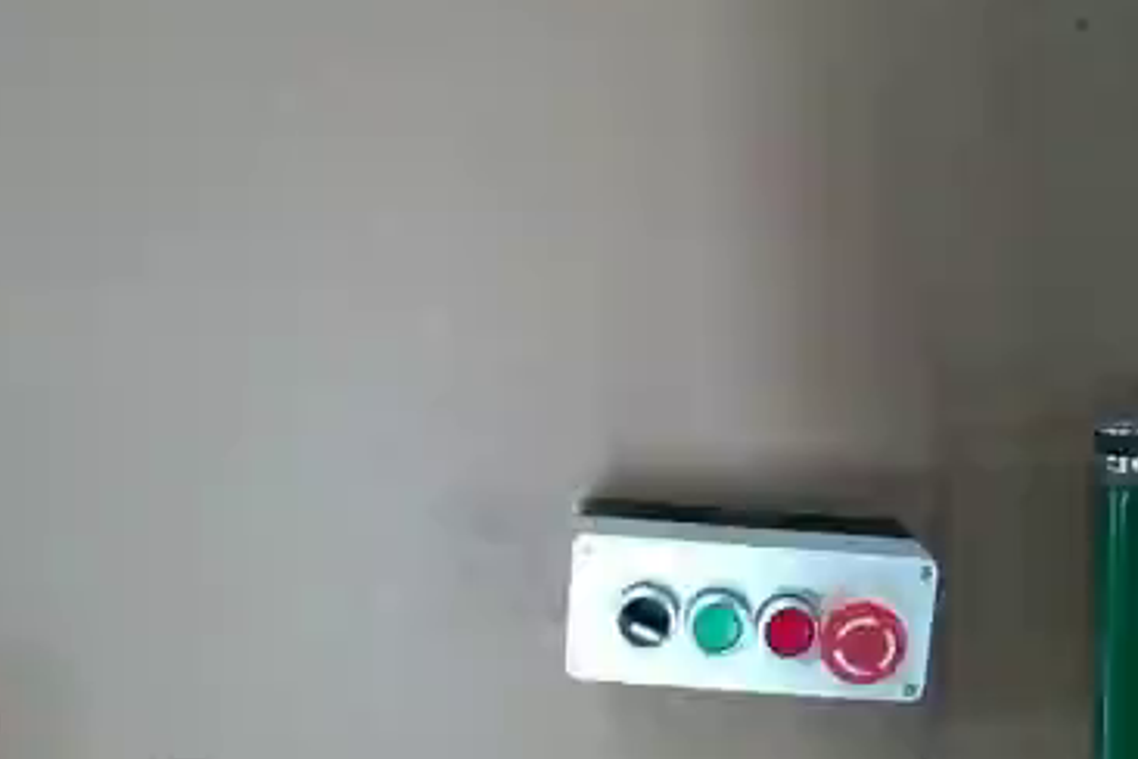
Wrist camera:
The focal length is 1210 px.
With a close-up lens at one fixed working distance, which of the red button at (865, 642) or the control box at (788, 605) would take more scanning to image completely?
the control box
If you rescaled a life-size picture of the red button at (865, 642) to the real size of the control box at (788, 605), would it get smaller?
no
